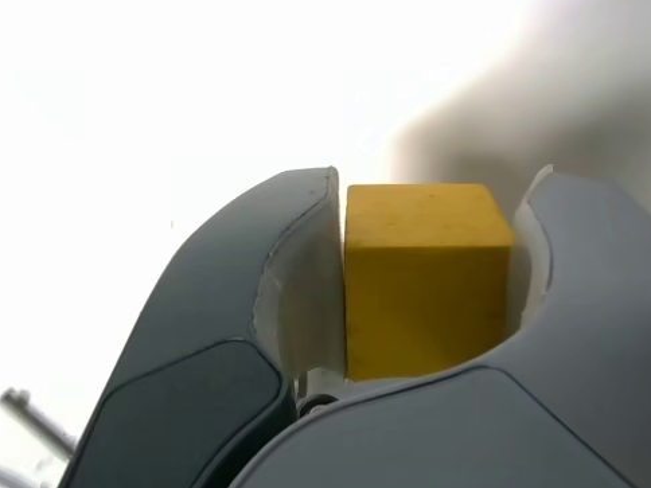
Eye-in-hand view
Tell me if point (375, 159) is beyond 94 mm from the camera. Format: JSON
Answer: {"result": true}
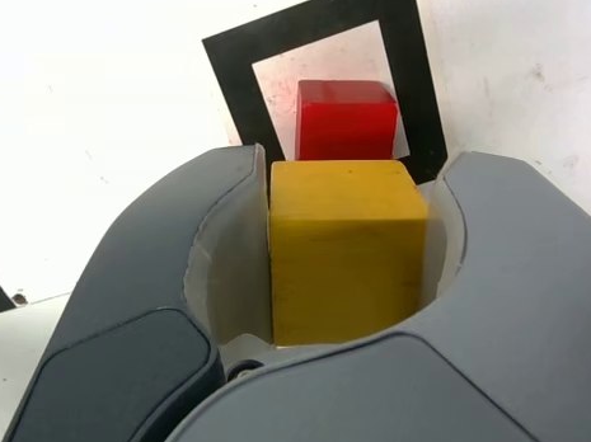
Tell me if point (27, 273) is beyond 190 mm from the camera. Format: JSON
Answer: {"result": true}
